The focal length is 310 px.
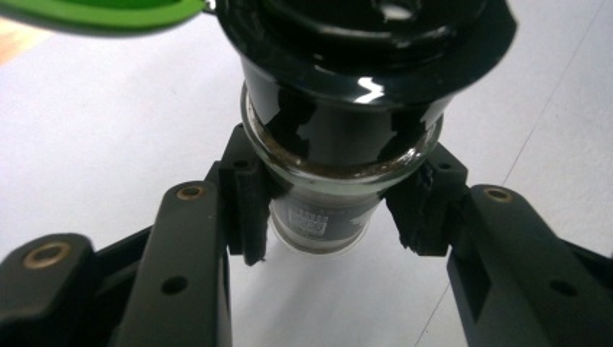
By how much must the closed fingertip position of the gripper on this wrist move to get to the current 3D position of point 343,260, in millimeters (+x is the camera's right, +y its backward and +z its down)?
(14, -49, 48)

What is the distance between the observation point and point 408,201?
96 millimetres

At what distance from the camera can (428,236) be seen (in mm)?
90

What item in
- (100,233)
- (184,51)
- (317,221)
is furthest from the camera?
(184,51)

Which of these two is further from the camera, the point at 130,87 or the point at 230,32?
the point at 130,87

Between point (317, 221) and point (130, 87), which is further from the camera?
point (130, 87)

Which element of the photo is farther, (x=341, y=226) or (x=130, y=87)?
(x=130, y=87)

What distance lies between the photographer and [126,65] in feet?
0.671

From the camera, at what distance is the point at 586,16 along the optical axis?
0.768 ft

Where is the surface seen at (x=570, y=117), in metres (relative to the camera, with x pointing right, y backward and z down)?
(0.166, -0.196, -0.035)

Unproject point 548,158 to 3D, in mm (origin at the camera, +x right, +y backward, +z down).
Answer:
(143, -184, -9)

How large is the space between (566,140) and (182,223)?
223mm

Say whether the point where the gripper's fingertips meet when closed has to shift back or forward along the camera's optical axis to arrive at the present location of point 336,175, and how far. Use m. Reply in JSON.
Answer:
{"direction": "back", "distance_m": 0.032}

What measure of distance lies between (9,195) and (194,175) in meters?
0.097

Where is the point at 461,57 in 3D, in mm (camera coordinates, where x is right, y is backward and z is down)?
(26, -52, -20)

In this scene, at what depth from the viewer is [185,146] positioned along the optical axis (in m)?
0.181

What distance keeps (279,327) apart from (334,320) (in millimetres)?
26

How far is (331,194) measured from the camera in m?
0.082

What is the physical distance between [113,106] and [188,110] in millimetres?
47

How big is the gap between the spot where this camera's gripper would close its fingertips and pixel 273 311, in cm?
8.2

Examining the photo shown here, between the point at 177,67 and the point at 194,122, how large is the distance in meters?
0.046

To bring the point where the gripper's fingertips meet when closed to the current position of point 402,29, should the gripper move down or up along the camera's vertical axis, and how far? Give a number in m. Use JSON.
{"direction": "up", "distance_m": 0.017}

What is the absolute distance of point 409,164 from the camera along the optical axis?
78 millimetres

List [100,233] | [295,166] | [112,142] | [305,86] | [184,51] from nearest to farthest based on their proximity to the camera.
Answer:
[305,86] < [295,166] < [100,233] < [112,142] < [184,51]

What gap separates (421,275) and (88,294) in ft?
0.458

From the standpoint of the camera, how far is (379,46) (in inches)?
1.87

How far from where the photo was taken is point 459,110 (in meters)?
0.196
